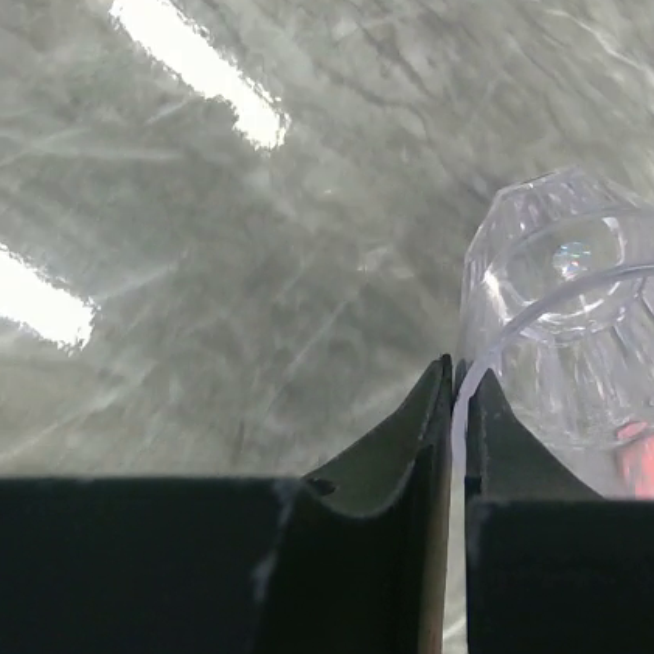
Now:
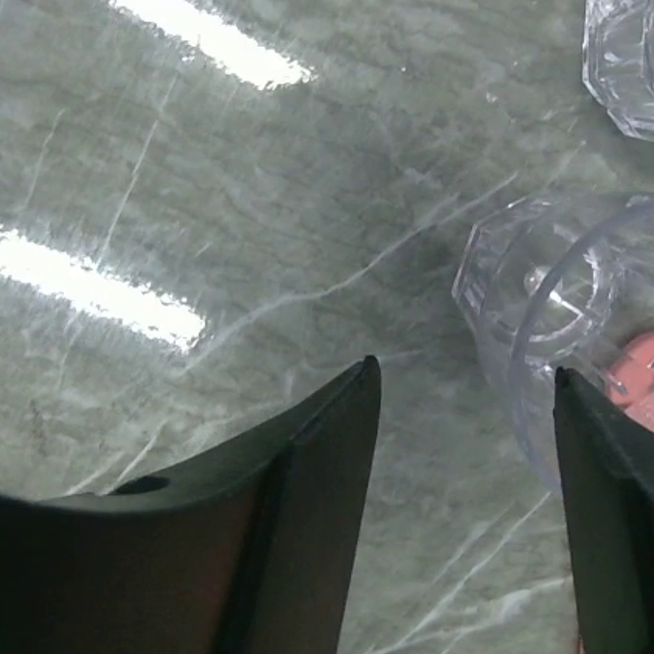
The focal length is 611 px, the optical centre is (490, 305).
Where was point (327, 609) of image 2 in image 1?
on the gripper
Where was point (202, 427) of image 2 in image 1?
hidden
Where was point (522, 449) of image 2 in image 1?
hidden
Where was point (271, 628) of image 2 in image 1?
on the gripper
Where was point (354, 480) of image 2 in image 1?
on the gripper
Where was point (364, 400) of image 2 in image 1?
on the gripper
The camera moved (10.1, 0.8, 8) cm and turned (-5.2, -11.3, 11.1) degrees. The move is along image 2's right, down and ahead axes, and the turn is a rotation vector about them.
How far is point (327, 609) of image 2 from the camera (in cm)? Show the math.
Same point in image 1: it moves with the camera, so can't triangulate
Estimated depth ≈ 10.4 cm
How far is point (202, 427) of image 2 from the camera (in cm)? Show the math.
Same point in image 1: hidden, so can't triangulate
Estimated depth ≈ 20.6 cm
